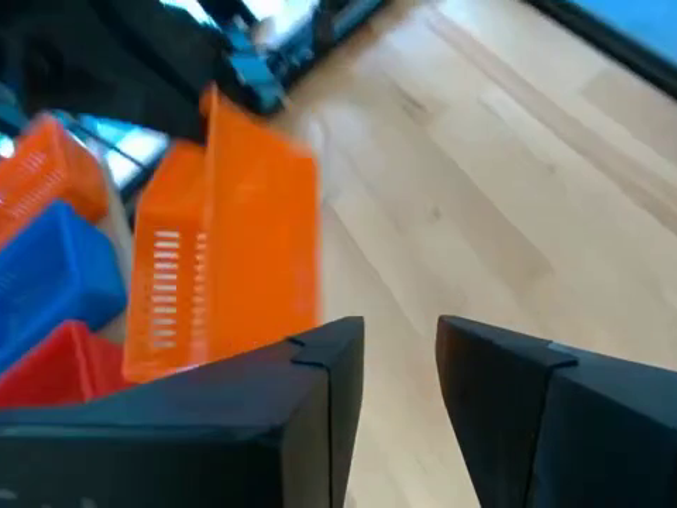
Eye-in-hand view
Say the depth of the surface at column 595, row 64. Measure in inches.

Depth: 18.8 inches.

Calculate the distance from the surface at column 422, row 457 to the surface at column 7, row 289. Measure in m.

That's roughly 0.452 meters.

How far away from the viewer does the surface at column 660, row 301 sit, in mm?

Approximately 375 millimeters.

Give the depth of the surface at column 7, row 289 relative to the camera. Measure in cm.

Maybe 48.4 centimeters.

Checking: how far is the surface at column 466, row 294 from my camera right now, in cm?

It's 45.3 centimeters away.

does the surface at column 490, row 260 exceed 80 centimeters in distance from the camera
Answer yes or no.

No.

